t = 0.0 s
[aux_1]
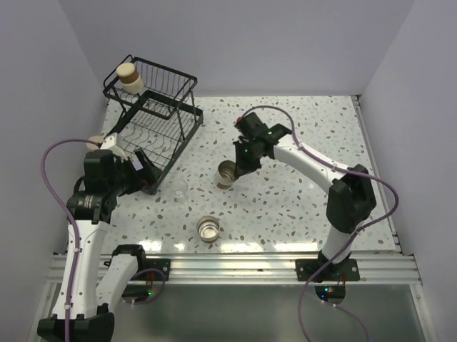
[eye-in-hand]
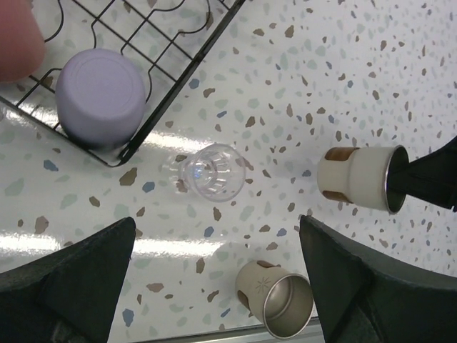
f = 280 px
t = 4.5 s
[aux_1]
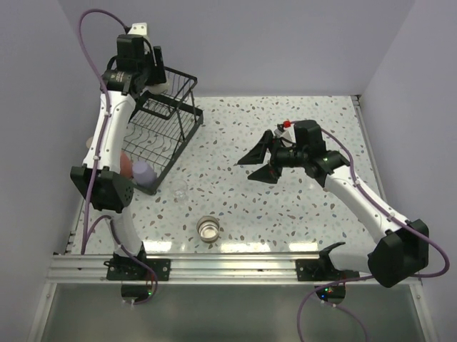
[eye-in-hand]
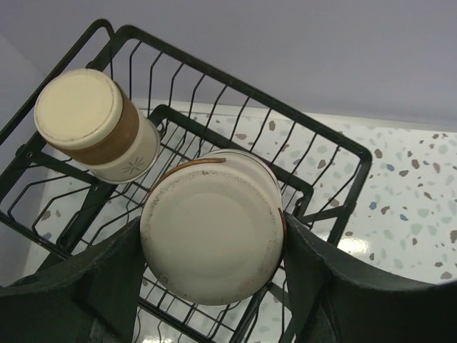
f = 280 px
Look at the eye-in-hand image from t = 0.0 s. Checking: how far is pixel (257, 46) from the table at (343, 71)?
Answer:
I'd say 17.7 cm.
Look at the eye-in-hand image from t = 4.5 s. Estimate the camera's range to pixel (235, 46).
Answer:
Around 38.3 cm.
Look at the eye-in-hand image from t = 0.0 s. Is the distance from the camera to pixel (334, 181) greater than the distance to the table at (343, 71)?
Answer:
No
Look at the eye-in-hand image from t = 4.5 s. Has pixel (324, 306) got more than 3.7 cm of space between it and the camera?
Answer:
Yes
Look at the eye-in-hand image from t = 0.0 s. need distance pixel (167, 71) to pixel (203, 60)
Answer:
~5.3 cm
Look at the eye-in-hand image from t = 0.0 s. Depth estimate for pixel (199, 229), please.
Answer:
Close to 36.7 cm.
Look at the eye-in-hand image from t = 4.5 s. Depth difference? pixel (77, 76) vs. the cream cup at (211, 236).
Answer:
It's 9.4 cm deeper.
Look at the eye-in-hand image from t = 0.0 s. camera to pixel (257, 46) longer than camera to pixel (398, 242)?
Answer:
No
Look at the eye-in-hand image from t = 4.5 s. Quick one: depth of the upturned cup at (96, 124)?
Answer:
The depth is 19.7 cm.
